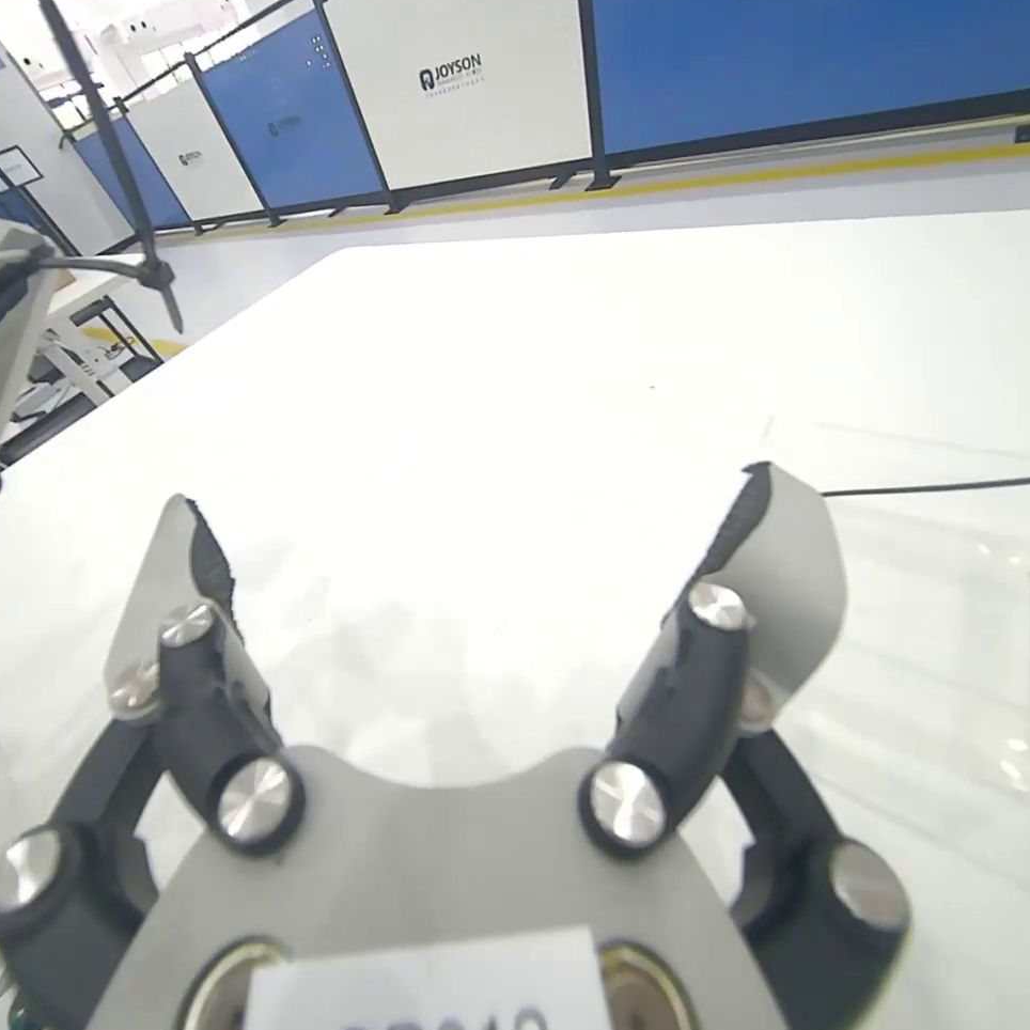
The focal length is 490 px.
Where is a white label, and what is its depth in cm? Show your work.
Location: (524, 998)
Endpoints: (249, 995), (603, 995)
Span in the image = 603 - 249 = 354 px
True span ≈ 3.2 cm
Depth = focal length × true span / span in the image = 490 × 3.2 / 354 = 4.4 cm
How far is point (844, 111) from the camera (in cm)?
162.0
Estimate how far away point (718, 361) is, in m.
0.293
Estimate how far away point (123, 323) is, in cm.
202.6
